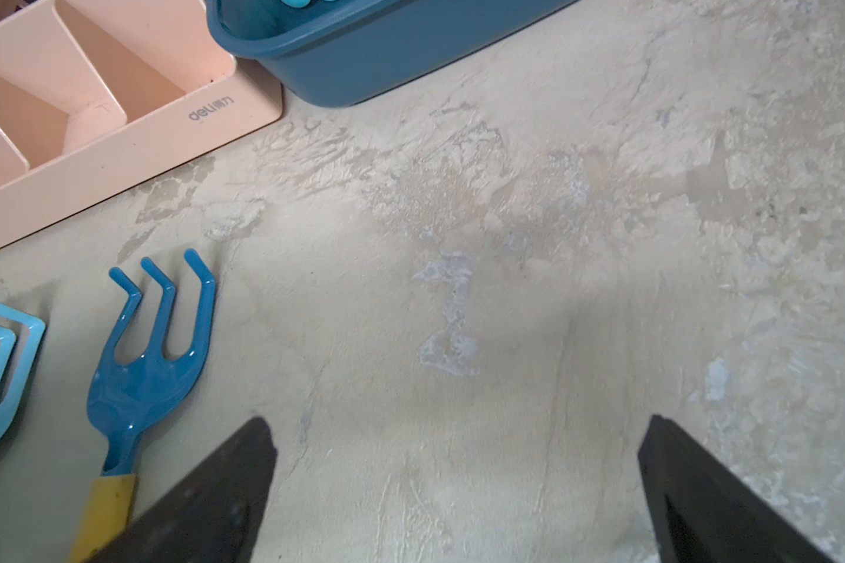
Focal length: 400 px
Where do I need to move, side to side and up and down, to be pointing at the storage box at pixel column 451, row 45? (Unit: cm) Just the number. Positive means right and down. (-0.7, -7.2)
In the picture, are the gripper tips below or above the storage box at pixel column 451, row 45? Below.
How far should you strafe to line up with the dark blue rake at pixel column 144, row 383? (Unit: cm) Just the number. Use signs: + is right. -18.5
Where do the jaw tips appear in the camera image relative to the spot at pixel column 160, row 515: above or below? Above.
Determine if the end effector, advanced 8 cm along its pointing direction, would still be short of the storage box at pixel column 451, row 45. Yes.
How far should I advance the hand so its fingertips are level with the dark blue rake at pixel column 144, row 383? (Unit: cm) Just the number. 10.4
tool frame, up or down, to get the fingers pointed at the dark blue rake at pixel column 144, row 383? down
